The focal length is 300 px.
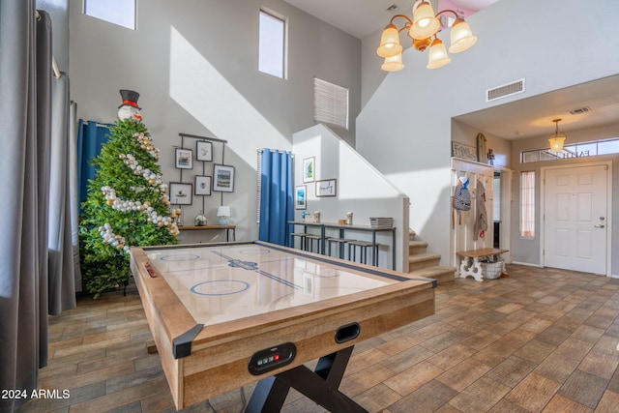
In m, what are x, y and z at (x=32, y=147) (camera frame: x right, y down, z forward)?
(-1.53, -0.33, 1.65)

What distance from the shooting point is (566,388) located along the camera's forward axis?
1958 mm

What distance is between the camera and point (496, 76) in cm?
444

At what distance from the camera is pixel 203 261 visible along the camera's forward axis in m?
2.03

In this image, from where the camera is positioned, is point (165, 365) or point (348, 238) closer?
point (165, 365)

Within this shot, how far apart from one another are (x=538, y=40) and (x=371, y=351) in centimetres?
456

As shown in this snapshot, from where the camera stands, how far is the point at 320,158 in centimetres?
552

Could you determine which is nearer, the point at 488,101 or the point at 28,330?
the point at 28,330

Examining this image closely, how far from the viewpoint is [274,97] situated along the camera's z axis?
6.06 metres

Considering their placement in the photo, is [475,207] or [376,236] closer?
[376,236]

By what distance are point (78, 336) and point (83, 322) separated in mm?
370

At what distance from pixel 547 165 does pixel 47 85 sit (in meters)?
7.81

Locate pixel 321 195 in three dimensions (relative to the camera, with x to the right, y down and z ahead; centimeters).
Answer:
(22, -19, 546)

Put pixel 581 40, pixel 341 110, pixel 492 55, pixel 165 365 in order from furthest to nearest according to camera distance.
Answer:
1. pixel 341 110
2. pixel 492 55
3. pixel 581 40
4. pixel 165 365

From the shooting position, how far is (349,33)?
7309mm

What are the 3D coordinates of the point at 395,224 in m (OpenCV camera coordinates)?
(1.21, 0.26, 4.23)

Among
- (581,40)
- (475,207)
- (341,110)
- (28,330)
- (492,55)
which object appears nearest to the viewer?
(28,330)

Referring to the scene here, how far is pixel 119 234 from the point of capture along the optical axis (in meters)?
3.64

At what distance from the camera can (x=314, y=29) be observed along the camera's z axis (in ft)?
22.0

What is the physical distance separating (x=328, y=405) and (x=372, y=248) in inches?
117

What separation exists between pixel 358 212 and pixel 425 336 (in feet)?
7.64

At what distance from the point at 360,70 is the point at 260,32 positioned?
108 inches

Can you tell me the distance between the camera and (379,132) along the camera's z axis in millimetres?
6344
